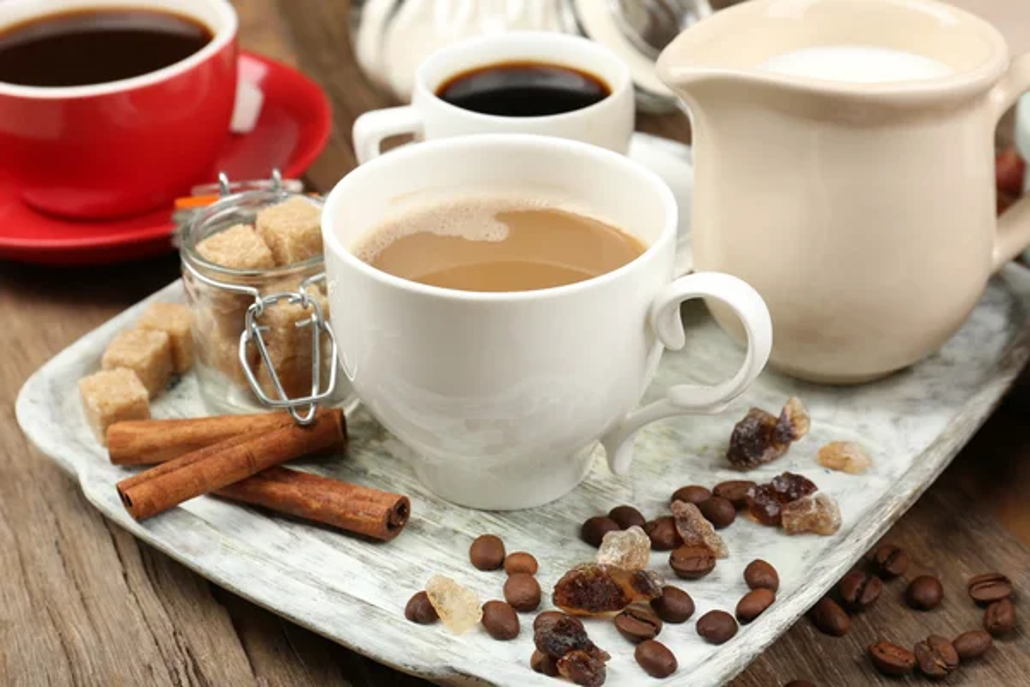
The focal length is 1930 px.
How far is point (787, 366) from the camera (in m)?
0.540
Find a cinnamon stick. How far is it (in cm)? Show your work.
Location: (227, 464)
Endpoints: (122, 500), (344, 423)
Apparent size = sqrt((344 - 122)^2 + (500 - 423)^2) = 235 px
Physical size ≈ 6.0 cm
Depth = focal length * physical size / apparent size = 1930 * 6.0 / 235 = 49.3 cm
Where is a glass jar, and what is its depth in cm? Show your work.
Location: (266, 310)
Endpoints: (217, 201), (301, 413)
Apparent size = sqrt((301 - 217)^2 + (413 - 201)^2) = 228 px
Physical size ≈ 6.2 cm
Depth = focal length * physical size / apparent size = 1930 * 6.2 / 228 = 52.5 cm
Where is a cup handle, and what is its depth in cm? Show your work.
Location: (677, 340)
Endpoints: (615, 473), (747, 284)
Apparent size = sqrt((747 - 615)^2 + (473 - 284)^2) = 231 px
Physical size ≈ 5.6 cm
Depth = focal length * physical size / apparent size = 1930 * 5.6 / 231 = 46.8 cm
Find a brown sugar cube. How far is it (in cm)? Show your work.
Location: (237, 249)
Endpoints: (198, 244), (273, 258)
Apparent size = sqrt((273 - 198)^2 + (258 - 244)^2) = 76 px
Physical size ≈ 2.1 cm
Depth = focal length * physical size / apparent size = 1930 * 2.1 / 76 = 53.3 cm
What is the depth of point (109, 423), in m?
0.518
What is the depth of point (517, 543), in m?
0.488
